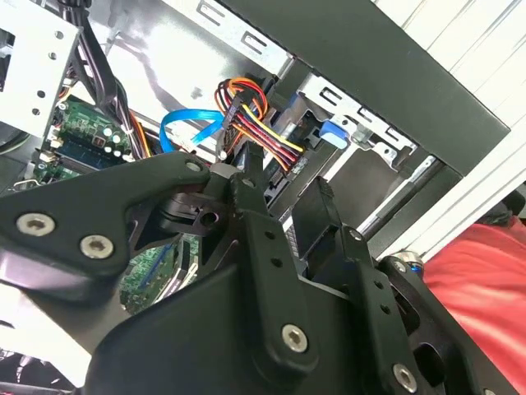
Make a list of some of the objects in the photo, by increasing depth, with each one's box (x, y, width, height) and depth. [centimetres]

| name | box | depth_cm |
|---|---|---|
| silver metal bracket | [0, 284, 129, 104] | 6.2 |
| silver metal bracket | [164, 0, 129, 77] | 14.0 |
| silver metal bracket | [0, 0, 80, 137] | 14.4 |
| silver metal bracket | [298, 74, 119, 77] | 17.4 |
| blue plastic latch | [319, 121, 29, 28] | 18.5 |
| black cable bundle | [58, 0, 91, 159] | 18.5 |
| multicolored power cable | [215, 77, 88, 94] | 19.0 |
| green circuit board | [58, 99, 72, 52] | 31.0 |
| green circuit board | [34, 163, 47, 21] | 33.4 |
| green circuit board | [120, 235, 79, 79] | 42.5 |

